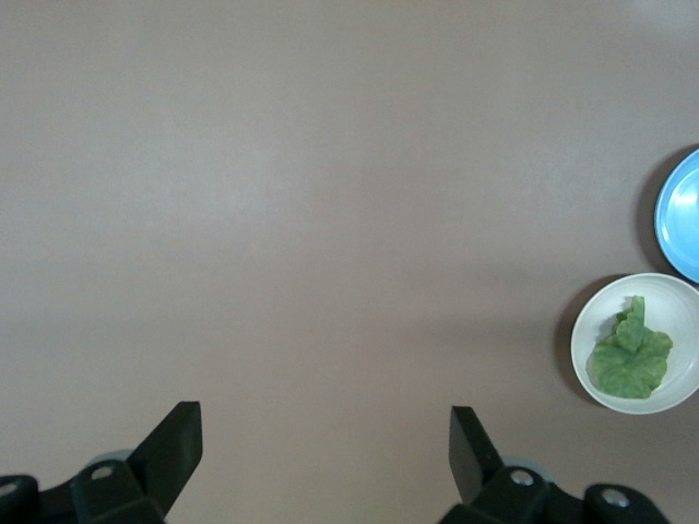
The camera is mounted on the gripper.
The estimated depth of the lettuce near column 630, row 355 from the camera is 0.587 m.
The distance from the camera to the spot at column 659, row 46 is 0.554 m.
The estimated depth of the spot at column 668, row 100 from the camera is 0.562 m.
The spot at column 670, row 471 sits 0.618 m from the camera.
